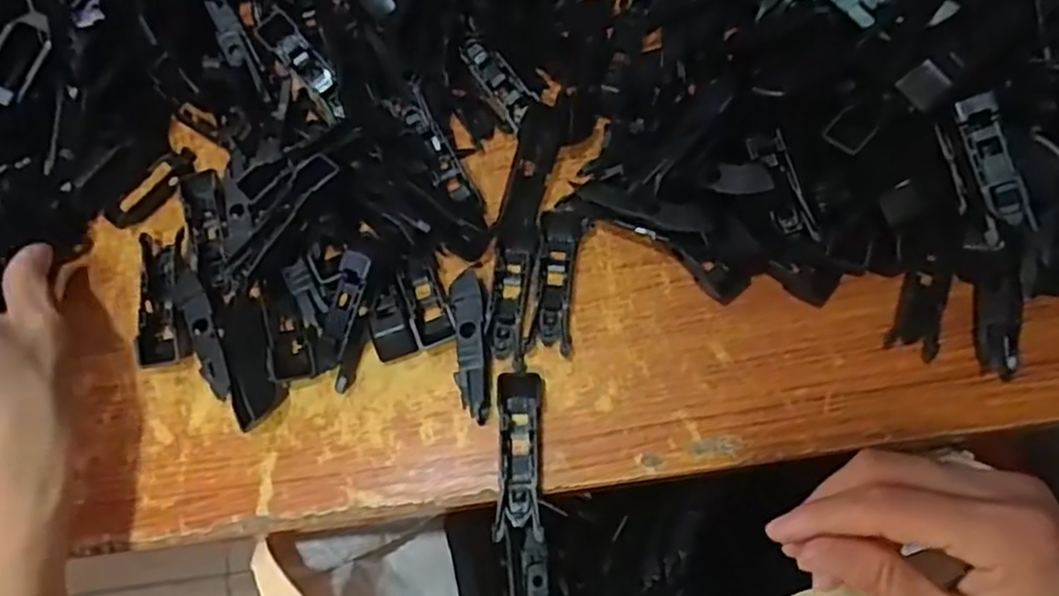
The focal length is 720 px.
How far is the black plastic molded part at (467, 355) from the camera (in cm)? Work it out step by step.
Endpoints: (465, 269), (478, 423)
Real span ≈ 6.9 cm
Apparent span = √((478 − 465)² + (423 − 269)²) = 155 px
Depth = focal length × real span / apparent span = 720 × 6.9 / 155 = 32.1 cm
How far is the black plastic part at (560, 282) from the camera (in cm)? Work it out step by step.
Endpoints: (566, 209), (548, 346)
Real span ≈ 6.4 cm
Apparent span = √((566 − 548)² + (346 − 209)²) = 138 px
Depth = focal length × real span / apparent span = 720 × 6.4 / 138 = 33.4 cm
